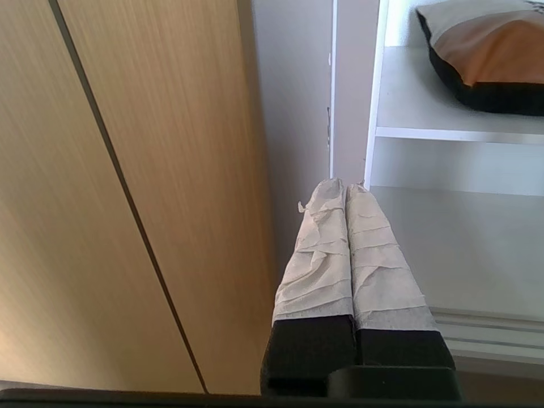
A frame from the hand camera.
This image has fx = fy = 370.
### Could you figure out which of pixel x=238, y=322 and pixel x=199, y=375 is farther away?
pixel x=199, y=375

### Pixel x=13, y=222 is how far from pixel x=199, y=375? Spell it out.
forty-one centimetres

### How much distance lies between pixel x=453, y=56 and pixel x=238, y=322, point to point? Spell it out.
fifty-six centimetres

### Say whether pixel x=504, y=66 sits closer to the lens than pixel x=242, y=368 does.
yes

